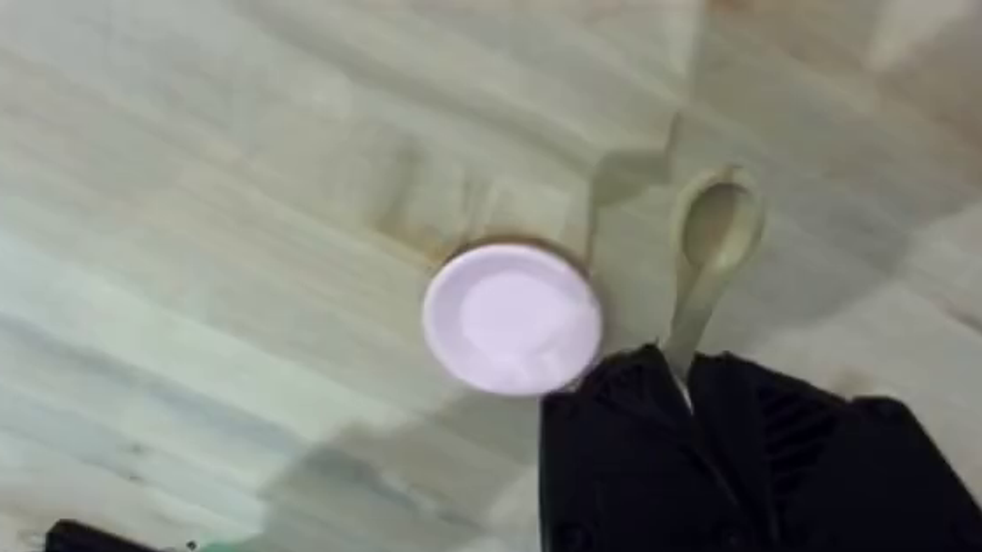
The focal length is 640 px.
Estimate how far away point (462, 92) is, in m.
0.24
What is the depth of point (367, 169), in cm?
26.3
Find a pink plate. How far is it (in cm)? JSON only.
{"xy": [511, 305], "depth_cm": 28.7}
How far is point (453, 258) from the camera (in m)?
0.27
